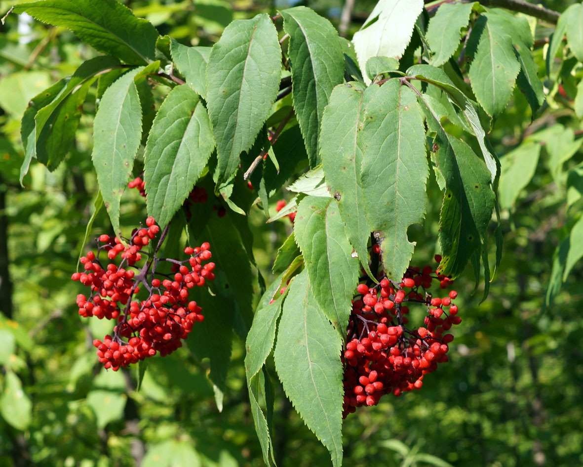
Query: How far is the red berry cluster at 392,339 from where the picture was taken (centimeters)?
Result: 38.2 centimetres
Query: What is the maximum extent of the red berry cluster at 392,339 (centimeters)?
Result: 9.0 centimetres
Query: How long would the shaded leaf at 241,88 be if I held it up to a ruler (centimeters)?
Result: 8.5 centimetres
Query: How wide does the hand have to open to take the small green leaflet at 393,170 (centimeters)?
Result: 2.9 centimetres
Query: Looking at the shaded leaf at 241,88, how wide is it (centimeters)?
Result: 3.4 centimetres
